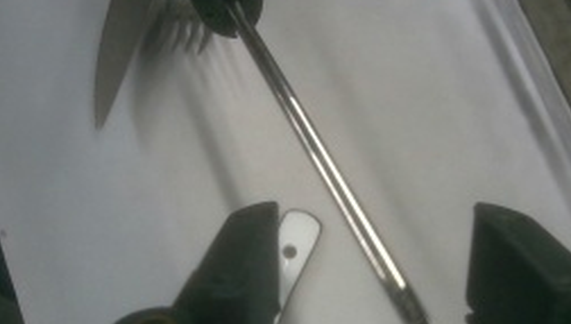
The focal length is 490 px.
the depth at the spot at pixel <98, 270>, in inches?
8.0 inches
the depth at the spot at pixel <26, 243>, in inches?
8.1 inches
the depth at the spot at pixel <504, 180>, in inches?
8.7 inches
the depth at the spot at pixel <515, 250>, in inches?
3.0 inches
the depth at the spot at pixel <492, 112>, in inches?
9.0 inches
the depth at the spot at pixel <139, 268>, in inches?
8.1 inches
